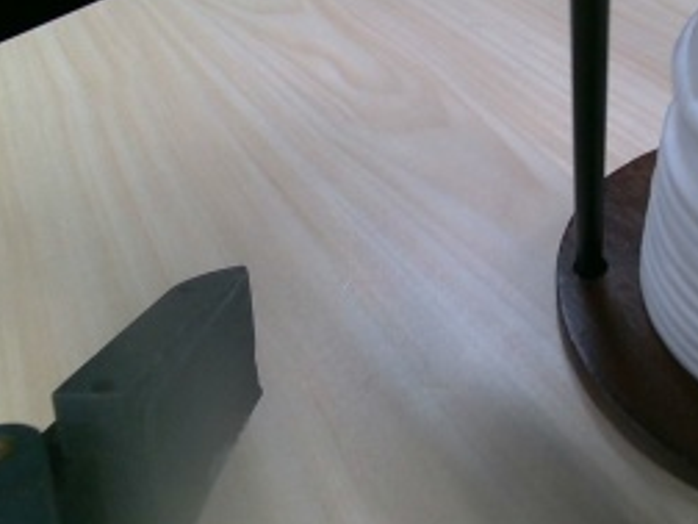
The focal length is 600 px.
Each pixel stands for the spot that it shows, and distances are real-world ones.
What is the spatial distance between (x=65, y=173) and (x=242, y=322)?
0.645 ft

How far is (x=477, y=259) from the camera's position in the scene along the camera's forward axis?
171mm

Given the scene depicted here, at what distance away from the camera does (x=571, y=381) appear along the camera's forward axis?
0.14 m

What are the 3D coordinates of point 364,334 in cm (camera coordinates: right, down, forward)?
(0.5, 2.0, 16.5)

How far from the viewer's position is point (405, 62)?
0.24 meters

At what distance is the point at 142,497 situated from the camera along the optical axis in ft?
0.22

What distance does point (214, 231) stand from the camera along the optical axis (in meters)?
0.21

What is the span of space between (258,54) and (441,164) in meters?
0.12

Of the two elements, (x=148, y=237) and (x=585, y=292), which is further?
(x=148, y=237)

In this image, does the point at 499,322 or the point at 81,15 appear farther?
the point at 81,15

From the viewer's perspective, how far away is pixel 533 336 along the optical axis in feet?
0.49

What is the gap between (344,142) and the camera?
221mm

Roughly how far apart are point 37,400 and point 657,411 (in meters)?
0.16

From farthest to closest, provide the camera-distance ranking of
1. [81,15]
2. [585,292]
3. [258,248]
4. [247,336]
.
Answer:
[81,15]
[258,248]
[585,292]
[247,336]

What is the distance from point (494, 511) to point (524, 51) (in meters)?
0.17

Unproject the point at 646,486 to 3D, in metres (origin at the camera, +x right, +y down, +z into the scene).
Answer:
(0.063, 0.048, 0.120)

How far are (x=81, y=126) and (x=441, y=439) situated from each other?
21.3 centimetres

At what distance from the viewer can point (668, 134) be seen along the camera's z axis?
0.354 ft

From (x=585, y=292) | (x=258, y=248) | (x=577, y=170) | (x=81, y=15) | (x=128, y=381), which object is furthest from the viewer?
(x=81, y=15)

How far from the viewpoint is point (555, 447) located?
0.431 ft

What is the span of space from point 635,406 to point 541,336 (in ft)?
0.11

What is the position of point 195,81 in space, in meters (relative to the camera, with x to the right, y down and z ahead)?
(-0.066, -0.079, 0.273)

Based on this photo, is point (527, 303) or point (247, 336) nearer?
point (247, 336)
